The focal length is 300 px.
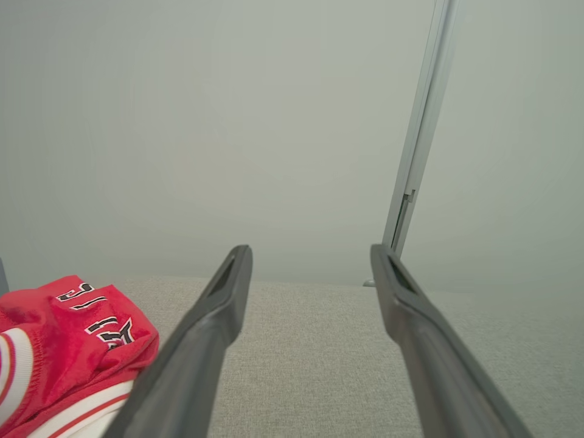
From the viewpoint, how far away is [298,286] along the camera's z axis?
487mm

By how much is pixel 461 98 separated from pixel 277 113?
43.9 centimetres

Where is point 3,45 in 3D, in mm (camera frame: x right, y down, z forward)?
(-560, -336, 582)

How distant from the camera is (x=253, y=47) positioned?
0.613 meters

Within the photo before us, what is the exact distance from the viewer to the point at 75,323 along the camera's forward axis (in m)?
0.267

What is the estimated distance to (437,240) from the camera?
78.1 cm

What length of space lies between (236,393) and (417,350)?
254 millimetres

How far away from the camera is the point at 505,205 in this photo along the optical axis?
29.70 inches

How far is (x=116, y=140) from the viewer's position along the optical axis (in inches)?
25.75

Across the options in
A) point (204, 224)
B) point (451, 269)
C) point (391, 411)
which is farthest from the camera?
point (451, 269)

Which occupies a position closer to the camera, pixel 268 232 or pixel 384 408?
pixel 384 408

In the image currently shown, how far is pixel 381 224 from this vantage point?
75.0cm

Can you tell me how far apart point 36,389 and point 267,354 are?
0.190 m

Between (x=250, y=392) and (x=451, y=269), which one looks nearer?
(x=250, y=392)

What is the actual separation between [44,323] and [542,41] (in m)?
1.007

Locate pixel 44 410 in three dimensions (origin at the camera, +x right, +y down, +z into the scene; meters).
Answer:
(-0.169, 0.131, 0.211)

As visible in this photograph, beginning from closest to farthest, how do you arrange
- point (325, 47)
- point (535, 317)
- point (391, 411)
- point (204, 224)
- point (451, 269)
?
point (391, 411)
point (535, 317)
point (325, 47)
point (204, 224)
point (451, 269)

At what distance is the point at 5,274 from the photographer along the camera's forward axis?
73.8 cm

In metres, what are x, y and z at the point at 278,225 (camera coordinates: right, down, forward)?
(-0.032, 0.019, 0.734)

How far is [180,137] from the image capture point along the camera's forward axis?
0.660m

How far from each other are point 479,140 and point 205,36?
66.8cm

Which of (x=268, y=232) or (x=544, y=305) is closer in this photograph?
(x=544, y=305)

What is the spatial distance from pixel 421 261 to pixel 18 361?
0.801m
